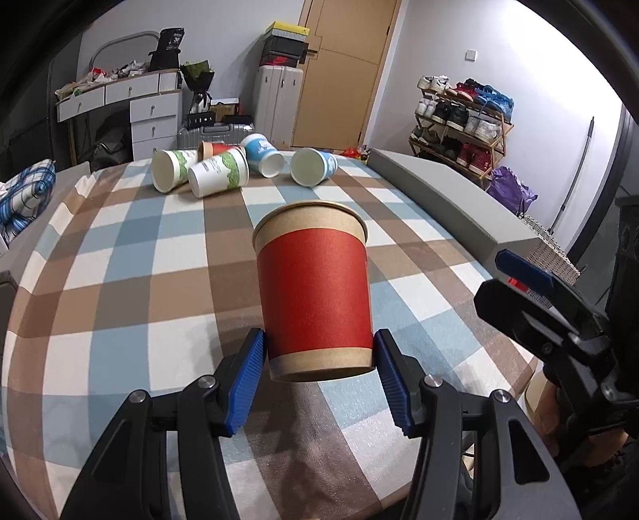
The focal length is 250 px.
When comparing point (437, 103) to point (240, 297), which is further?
point (437, 103)

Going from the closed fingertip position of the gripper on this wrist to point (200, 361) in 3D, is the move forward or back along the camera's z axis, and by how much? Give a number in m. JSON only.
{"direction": "forward", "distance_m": 0.034}

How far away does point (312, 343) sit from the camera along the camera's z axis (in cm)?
9.8

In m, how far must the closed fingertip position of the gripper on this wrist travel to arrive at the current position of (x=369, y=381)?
0.084

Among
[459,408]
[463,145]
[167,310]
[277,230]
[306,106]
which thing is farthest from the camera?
[306,106]

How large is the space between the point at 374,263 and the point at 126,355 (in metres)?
0.284

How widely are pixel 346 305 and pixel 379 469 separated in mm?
129

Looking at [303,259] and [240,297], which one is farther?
[240,297]

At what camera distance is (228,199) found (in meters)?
0.347

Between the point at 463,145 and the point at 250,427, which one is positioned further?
the point at 463,145

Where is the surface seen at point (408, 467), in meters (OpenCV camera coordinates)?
(0.065, 0.143, 0.130)

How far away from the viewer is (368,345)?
4.18 inches

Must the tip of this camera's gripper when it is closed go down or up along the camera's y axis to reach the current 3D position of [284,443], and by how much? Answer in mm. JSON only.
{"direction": "down", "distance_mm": 78}

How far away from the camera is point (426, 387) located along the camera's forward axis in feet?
0.236

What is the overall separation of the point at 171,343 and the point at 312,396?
120 millimetres

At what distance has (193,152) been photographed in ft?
1.154

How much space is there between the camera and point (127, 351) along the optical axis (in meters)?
0.149

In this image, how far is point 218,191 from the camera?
343 millimetres

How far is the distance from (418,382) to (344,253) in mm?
68

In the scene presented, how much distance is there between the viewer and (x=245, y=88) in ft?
5.026

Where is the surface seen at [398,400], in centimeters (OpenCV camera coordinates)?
(2.8, 4.4, 7.5)

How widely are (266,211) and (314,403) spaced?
10.45 inches

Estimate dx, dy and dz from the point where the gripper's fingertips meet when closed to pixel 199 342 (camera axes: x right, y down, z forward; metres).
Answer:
(-0.097, 0.021, 0.046)

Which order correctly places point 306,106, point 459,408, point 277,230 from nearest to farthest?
point 459,408, point 277,230, point 306,106

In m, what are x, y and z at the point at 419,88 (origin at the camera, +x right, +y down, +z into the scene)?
(0.705, -1.304, 1.260)

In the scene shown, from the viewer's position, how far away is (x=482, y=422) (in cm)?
6.1

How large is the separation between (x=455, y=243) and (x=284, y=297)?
396 mm
